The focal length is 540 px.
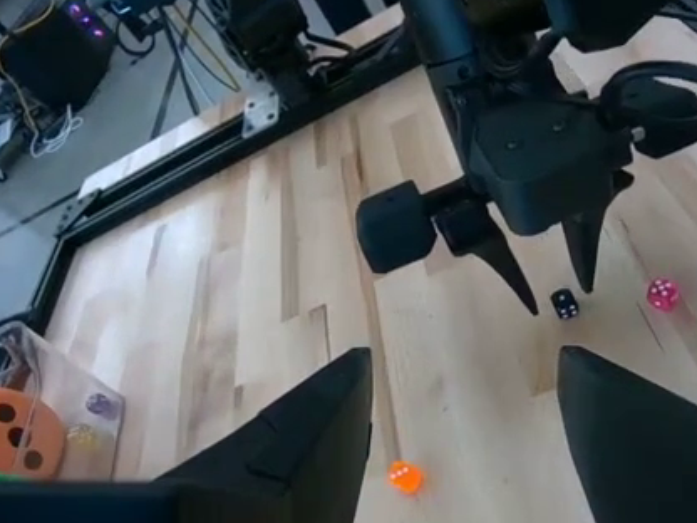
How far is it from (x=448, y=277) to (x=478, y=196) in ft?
0.41

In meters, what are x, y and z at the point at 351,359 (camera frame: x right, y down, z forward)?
(0.001, 0.018, 0.099)

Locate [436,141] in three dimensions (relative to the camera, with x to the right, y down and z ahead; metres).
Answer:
(0.084, -0.112, 0.506)

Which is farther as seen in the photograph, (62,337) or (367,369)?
(62,337)

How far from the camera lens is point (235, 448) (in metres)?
0.07

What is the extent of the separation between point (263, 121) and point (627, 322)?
489 mm

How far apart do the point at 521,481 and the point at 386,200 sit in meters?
0.17

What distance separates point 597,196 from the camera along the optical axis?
21.8 cm

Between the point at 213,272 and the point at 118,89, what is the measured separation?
14.561 ft

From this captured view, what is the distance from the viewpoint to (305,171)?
0.59 meters

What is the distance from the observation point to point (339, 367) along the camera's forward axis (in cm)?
9.4

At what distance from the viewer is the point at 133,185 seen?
0.76 m

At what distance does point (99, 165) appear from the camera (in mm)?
3633

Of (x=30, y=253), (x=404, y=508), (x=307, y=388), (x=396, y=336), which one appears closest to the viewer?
(x=307, y=388)

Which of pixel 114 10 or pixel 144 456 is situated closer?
pixel 144 456

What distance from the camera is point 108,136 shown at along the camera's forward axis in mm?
3902

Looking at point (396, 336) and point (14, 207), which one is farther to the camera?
point (14, 207)

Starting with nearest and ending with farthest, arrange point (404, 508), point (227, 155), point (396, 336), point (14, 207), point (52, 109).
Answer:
1. point (404, 508)
2. point (396, 336)
3. point (227, 155)
4. point (14, 207)
5. point (52, 109)

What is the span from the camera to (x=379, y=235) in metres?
0.28

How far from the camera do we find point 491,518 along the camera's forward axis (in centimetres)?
27.9

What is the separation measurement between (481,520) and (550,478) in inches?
1.70

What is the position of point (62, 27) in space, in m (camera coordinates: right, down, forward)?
(-2.220, -1.837, 4.589)

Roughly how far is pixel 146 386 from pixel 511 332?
1.084ft
